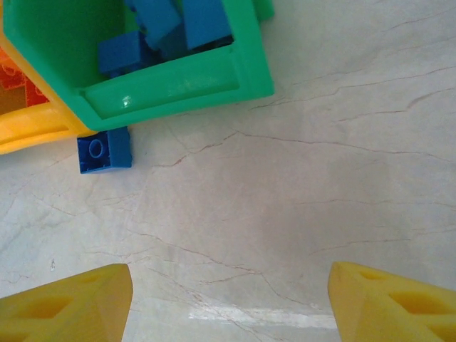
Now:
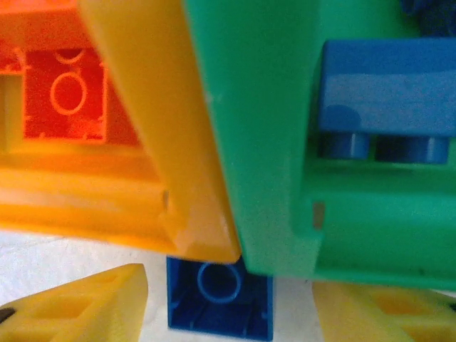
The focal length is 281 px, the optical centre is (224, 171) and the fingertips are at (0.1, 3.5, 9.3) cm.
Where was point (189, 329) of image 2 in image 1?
[86, 171]
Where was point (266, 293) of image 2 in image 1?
[107, 144]
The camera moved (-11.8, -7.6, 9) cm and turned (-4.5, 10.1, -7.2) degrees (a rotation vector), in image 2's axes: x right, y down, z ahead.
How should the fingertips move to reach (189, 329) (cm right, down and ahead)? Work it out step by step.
In image 1: (86, 171)
Lens distortion: small
Corrected for the turn = (86, 171) rotated by (4.5, -10.1, 7.2) degrees = (20, 125)
Parallax in y = 125 − 329 = -204 px
Pixels from centre = 125 − 171 = -46 px
Depth = (focal length × move down − pixels from centre × move ahead) ÷ parallax = (281 × (-7.6) − (-46) × 9) ÷ (-204) = (-2135.6 − (-414)) ÷ (-204) = -1721.6 ÷ (-204) = 8.4 cm
Right of the camera = (x − centre x) × depth ÷ focal length = (189 − 224) × 8.4 ÷ 281 = -1.0 cm
Down from the camera = (y − centre y) × depth ÷ focal length = (329 − 171) × 8.4 ÷ 281 = 4.7 cm
Offset = (right, down, depth) − fingertips = (-1.0, 4.7, 8.4) − (0.1, 3.5, 9.3) = (-1.1, 1.2, -0.9) cm
If I closed now, would that point be between the fingertips? yes
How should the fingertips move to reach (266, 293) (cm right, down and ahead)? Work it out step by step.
In image 1: (107, 144)
Lens distortion: small
Corrected for the turn = (107, 144) rotated by (4.5, -10.1, 7.2) degrees = (48, 98)
Parallax in x = 48 − 266 = -218 px
Pixels from centre = 48 − 224 = -176 px
Depth = (focal length × move right − pixels from centre × move ahead) ÷ parallax = (281 × (-11.8) − (-176) × 9) ÷ (-218) = (-3315.8 − (-1584)) ÷ (-218) = -1731.8 ÷ (-218) = 7.9 cm
Right of the camera = (x − centre x) × depth ÷ focal length = (266 − 224) × 7.9 ÷ 281 = 1.2 cm
Down from the camera = (y − centre y) × depth ÷ focal length = (293 − 171) × 7.9 ÷ 281 = 3.4 cm
Offset = (right, down, depth) − fingertips = (1.2, 3.4, 7.9) − (0.1, 3.5, 9.3) = (1.1, -0.1, -1.4) cm
If I closed now, would that point be between the fingertips? yes
